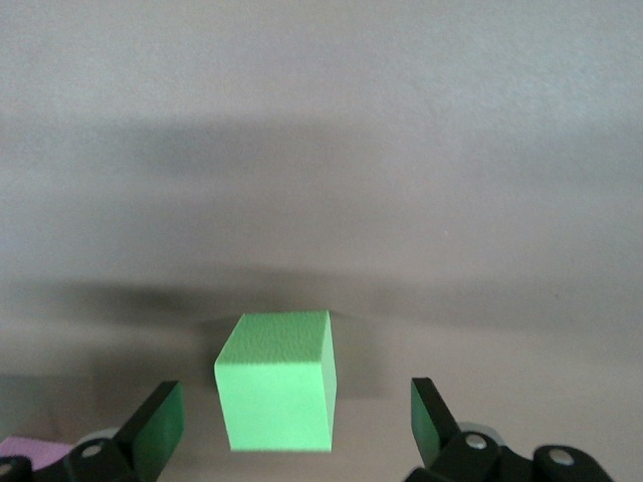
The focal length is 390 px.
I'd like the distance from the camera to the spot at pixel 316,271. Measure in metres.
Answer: 0.254 metres
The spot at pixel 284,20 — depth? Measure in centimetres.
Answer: 20.8 centimetres
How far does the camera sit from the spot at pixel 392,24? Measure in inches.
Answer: 8.0 inches
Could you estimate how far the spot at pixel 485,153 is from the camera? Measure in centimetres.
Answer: 22.0 centimetres
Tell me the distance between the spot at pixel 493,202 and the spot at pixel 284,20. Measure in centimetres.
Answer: 15.6 centimetres
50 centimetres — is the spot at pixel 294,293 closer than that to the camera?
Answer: Yep
